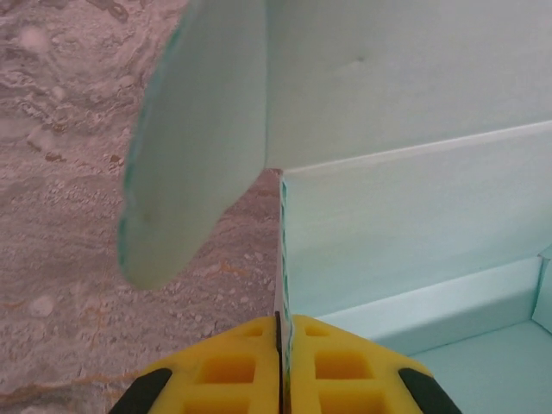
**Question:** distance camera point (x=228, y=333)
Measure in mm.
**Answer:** 78

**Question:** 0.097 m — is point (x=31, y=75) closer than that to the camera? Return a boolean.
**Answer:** false

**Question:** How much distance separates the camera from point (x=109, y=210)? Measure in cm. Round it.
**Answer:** 19

